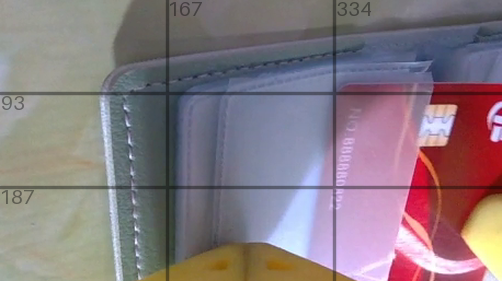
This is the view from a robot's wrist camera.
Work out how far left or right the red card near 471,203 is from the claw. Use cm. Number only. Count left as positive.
-5.9
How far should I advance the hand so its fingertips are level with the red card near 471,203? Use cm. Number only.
1.8
